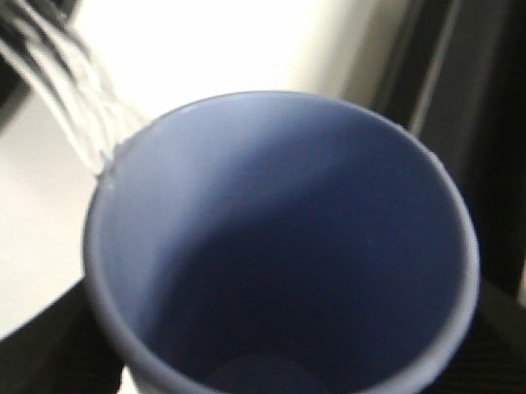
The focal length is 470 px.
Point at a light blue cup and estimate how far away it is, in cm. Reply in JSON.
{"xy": [282, 239], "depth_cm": 13.4}
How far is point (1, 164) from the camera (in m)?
0.351
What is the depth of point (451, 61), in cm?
38.0
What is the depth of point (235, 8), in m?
0.416
